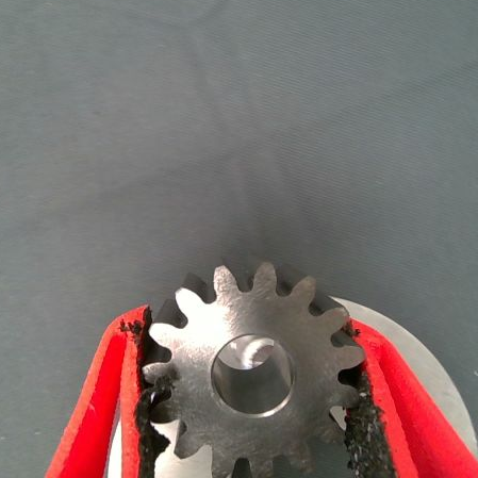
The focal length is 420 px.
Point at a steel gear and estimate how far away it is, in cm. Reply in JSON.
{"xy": [259, 352], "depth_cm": 9.2}
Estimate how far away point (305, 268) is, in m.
0.165
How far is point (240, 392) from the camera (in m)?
0.081
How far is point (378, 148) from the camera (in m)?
0.169
